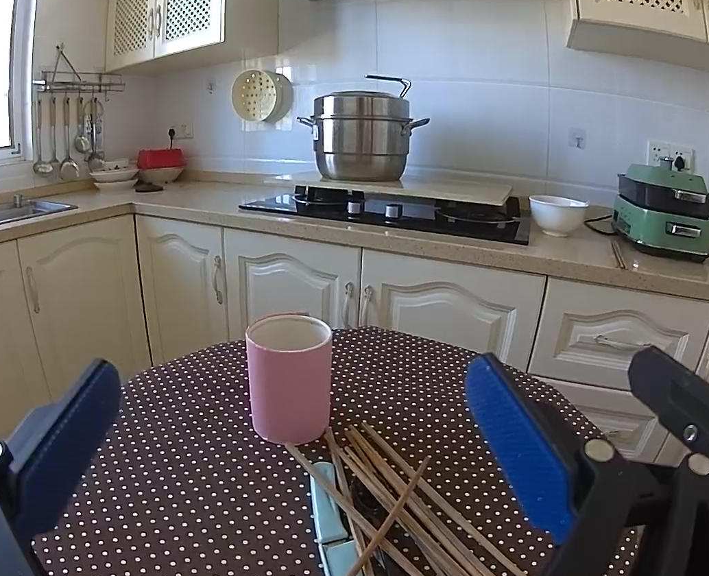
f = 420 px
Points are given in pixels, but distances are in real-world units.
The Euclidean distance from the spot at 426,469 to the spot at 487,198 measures 27 inches.
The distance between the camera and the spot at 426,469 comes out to 15 inches.
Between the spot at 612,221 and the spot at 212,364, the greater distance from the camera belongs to the spot at 612,221.
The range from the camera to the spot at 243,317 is 45 inches.
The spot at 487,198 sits 36 inches from the camera.
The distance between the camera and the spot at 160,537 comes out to 10 inches.
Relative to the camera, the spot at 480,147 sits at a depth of 50 inches.
